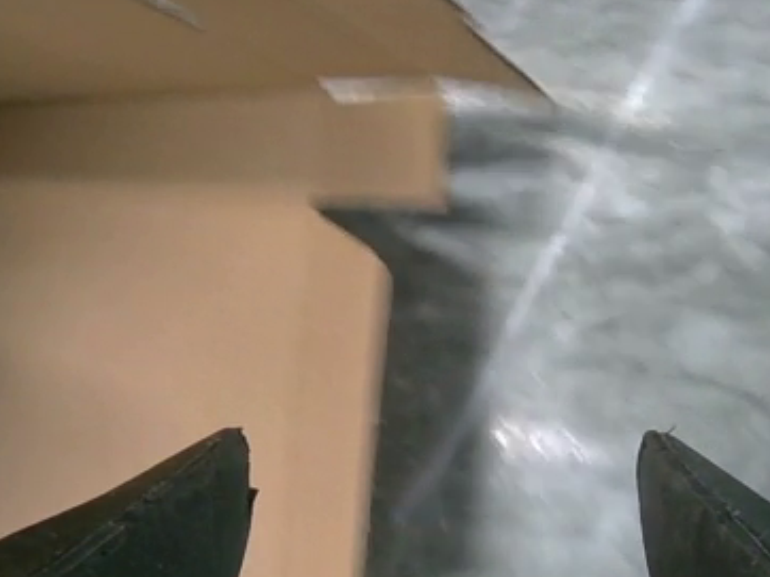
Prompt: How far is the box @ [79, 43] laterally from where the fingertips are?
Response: Left by 3.5 inches.

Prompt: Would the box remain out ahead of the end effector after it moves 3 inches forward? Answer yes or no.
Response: Yes.

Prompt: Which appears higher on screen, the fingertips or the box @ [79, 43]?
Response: The box @ [79, 43].

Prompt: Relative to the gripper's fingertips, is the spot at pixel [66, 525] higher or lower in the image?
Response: Lower.

